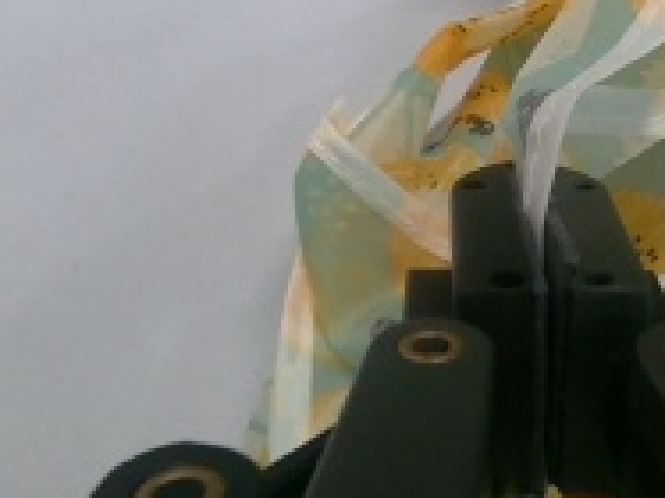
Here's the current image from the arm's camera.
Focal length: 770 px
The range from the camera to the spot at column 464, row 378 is 7.2 cm.
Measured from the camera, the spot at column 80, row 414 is 18.0 cm away.
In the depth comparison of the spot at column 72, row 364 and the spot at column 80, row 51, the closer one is the spot at column 72, row 364.
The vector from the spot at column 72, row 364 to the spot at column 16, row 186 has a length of 4.8 cm.
